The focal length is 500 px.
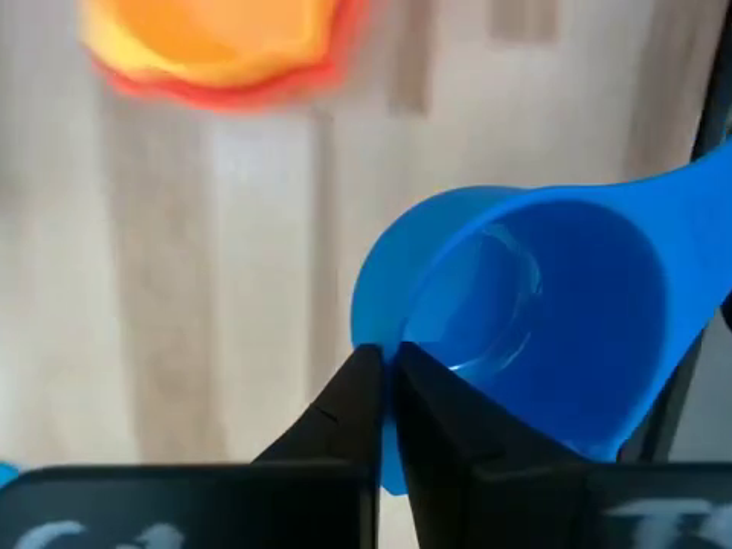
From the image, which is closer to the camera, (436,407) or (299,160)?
(436,407)

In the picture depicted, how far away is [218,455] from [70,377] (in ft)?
0.26

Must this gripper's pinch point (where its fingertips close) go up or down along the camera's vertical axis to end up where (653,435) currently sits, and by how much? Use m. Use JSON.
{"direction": "down", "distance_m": 0.047}

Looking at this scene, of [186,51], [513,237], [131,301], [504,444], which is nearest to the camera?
[504,444]

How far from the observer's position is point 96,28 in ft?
0.58

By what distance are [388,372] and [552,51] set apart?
0.457 feet

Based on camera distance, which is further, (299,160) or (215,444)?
(215,444)

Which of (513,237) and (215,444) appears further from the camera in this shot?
(215,444)

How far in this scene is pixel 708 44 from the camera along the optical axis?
0.560ft

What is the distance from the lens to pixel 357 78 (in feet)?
0.59

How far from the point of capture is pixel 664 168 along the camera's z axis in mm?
183

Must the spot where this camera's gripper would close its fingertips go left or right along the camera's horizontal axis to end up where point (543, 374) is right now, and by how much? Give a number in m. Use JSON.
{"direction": "right", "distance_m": 0.046}

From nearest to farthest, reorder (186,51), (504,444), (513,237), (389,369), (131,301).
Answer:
1. (504,444)
2. (389,369)
3. (513,237)
4. (186,51)
5. (131,301)

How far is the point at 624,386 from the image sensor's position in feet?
0.43

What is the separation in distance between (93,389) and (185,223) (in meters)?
0.10

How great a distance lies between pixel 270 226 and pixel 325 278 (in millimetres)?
31

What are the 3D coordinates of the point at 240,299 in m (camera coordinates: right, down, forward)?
(-0.054, 0.011, 0.208)

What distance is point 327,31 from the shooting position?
0.18 m

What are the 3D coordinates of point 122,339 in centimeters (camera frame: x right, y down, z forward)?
(-11.0, 2.9, 21.7)

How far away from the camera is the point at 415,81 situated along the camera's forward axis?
0.589 ft

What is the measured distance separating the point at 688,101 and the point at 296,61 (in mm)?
138

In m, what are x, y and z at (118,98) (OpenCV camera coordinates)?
(-0.097, -0.069, 0.187)

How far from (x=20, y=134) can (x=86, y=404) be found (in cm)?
12.5

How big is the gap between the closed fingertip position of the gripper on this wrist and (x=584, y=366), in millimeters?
62

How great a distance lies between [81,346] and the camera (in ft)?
0.72

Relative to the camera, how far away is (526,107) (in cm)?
18.0

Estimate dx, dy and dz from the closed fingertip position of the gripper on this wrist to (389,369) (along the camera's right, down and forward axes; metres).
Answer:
(0.000, -0.002, -0.016)
